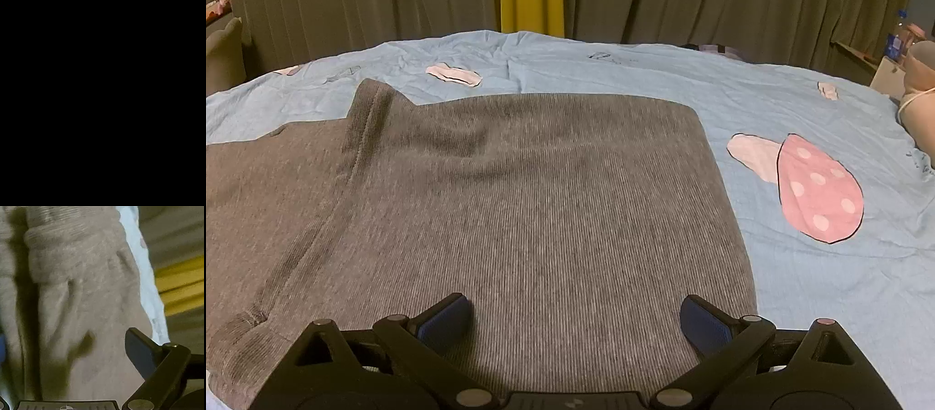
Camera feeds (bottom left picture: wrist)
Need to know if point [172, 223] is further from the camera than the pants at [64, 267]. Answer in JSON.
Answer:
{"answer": true}
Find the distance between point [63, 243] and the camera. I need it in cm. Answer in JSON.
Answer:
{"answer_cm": 13.9}
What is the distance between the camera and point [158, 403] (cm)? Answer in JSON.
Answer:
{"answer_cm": 6.9}
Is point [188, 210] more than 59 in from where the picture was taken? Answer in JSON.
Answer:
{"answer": false}
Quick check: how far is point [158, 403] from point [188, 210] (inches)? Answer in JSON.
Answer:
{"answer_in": 48.6}
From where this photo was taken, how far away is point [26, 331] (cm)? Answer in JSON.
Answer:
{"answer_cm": 14.5}
